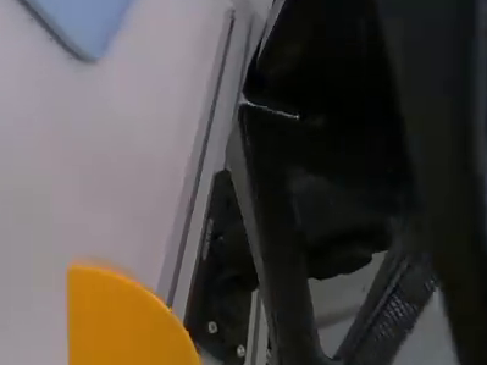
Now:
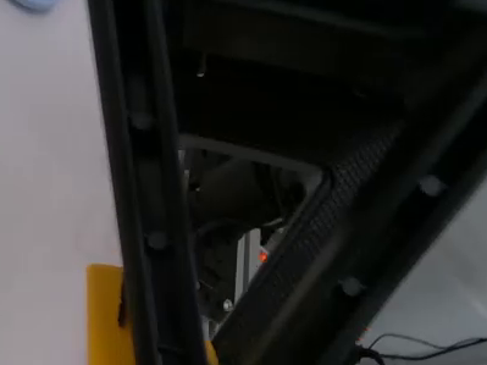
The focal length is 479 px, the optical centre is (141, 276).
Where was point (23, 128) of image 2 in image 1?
[65, 163]
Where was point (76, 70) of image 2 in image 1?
[116, 116]
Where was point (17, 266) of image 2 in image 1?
[48, 291]
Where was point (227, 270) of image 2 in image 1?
[241, 318]
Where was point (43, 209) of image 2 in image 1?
[76, 240]
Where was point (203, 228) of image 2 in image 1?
[222, 276]
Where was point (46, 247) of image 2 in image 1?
hidden
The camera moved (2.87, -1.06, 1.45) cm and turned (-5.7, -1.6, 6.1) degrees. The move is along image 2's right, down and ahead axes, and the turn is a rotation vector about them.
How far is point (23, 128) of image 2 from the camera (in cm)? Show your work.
Match in image 1: (65, 163)
Lens distortion: small
Without the rotation = (65, 163) rotated by (5.7, 1.6, -6.1) degrees = (62, 120)
Shift in x = 62 - 23 = 39 px
Pixels from centre = 62 - 141 = -79 px
Depth = (focal length * move right - pixels from centre * move ahead) / shift = (479 * 2.87 - (-79) * 1.45) / 39 = (1374.73 - (-114.55)) / 39 = 1489.28 / 39 = 38.2 cm
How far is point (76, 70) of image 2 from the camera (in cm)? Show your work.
Match in image 1: (116, 116)
Lens distortion: small
Without the rotation = (116, 116) rotated by (5.7, 1.6, -6.1) degrees = (109, 64)
Shift in x = 109 - 76 = 33 px
Pixels from centre = 109 - 141 = -32 px
Depth = (focal length * move right - pixels from centre * move ahead) / shift = (479 * 2.87 - (-32) * 1.45) / 33 = (1374.73 - (-46.4)) / 33 = 1421.13 / 33 = 43.1 cm
